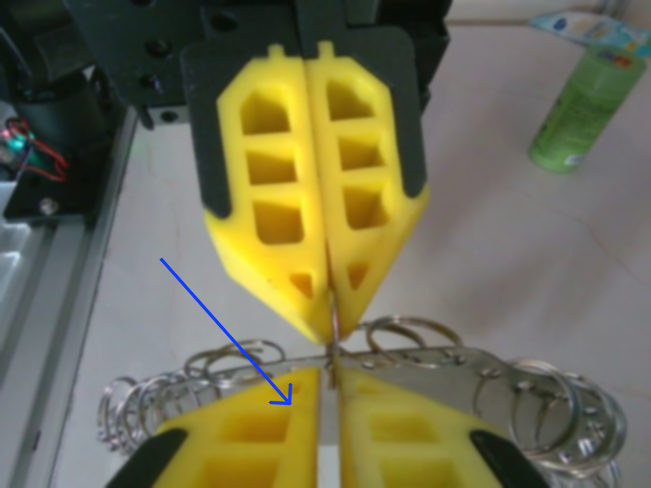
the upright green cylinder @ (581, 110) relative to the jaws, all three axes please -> Move the gripper 0.223 meters right, 0.021 meters up and 0.299 meters forward.
